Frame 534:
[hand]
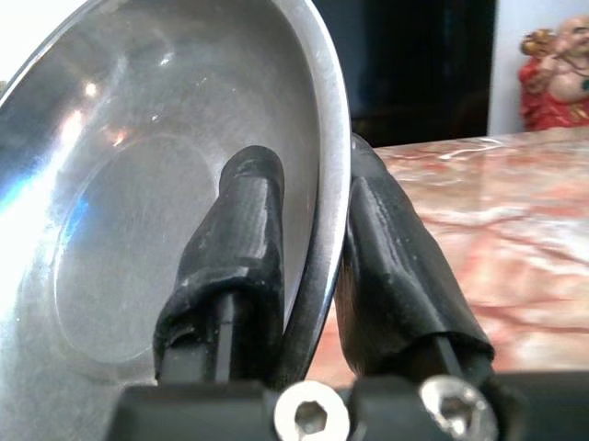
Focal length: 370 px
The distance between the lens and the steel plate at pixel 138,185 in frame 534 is 15 centimeters.
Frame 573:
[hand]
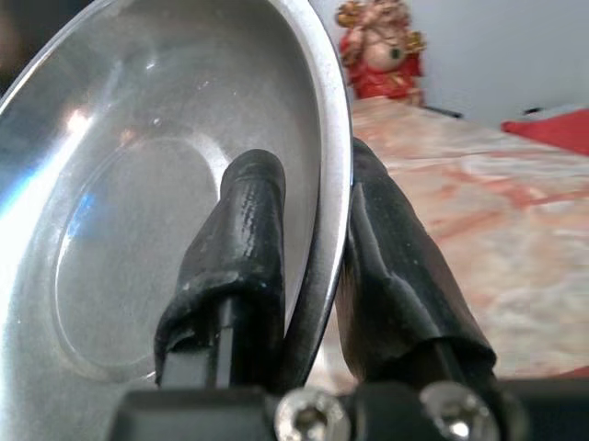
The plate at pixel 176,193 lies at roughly 14 centimeters from the camera.
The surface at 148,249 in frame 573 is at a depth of 13 centimeters.
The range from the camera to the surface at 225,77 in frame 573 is 14 centimeters.
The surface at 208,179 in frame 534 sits 13 centimeters from the camera.
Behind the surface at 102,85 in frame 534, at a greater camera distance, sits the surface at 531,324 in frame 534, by 12 centimeters.
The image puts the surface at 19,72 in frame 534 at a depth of 16 centimeters.
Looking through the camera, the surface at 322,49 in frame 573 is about 8 centimeters away.
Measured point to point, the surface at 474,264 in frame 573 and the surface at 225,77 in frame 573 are 25 centimeters apart.
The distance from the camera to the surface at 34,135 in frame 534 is 17 centimeters.
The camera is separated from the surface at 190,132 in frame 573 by 14 centimeters.
